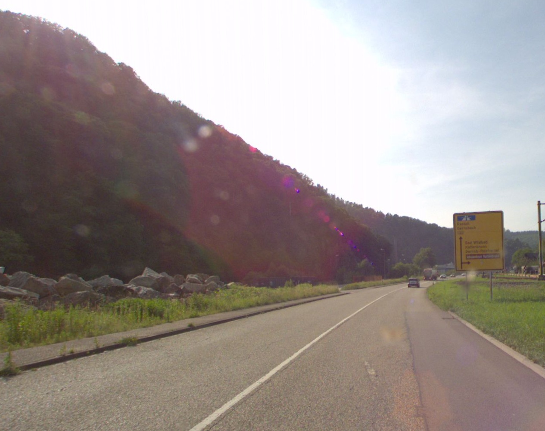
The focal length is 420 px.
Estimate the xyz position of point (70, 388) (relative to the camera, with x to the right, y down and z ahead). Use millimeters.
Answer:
(-2789, 2497, 6714)

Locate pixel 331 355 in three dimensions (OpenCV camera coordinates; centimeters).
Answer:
(120, 279, 825)

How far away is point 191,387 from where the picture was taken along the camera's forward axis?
20.4 ft

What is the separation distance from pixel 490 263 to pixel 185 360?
16.2 metres

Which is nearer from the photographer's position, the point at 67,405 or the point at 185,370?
the point at 67,405

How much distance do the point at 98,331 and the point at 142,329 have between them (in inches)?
61.3

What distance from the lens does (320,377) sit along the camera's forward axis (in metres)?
6.42

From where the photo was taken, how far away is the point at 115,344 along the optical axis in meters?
10.5

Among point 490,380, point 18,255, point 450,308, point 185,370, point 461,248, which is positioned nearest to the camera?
point 490,380

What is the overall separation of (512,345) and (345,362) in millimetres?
3547

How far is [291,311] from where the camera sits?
2050cm

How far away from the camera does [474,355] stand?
7293mm

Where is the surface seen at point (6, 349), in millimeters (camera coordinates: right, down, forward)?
(-5154, 2772, 9902)

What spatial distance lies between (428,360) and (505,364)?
1398 millimetres

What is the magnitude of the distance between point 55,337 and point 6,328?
38.3 inches

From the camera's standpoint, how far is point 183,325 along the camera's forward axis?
14399 mm

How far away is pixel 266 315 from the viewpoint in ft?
61.8

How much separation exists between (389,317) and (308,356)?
895 cm

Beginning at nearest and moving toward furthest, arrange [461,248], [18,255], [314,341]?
[314,341], [461,248], [18,255]

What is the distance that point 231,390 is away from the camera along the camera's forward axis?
19.6 ft

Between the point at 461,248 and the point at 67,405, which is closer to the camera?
the point at 67,405

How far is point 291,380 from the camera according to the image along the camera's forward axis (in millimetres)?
6239

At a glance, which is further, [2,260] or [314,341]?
[2,260]
